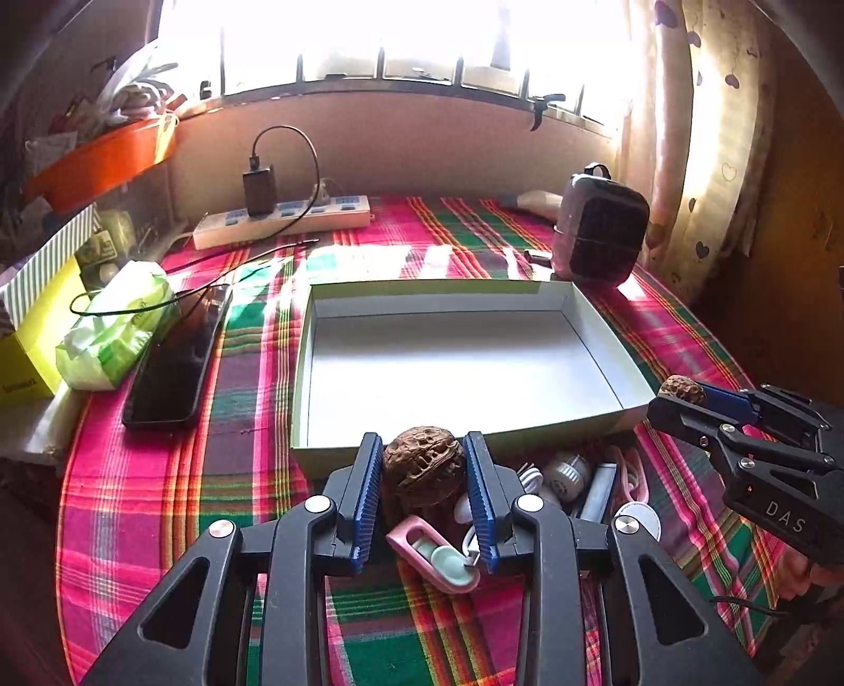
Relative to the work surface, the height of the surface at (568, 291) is 2.8 centimeters.
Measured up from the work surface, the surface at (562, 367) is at 0.0 centimeters.
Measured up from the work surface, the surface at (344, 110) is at 15.6 centimeters.
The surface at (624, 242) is 7.2 centimeters above the work surface.
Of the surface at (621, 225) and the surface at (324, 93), the surface at (621, 225) is lower.
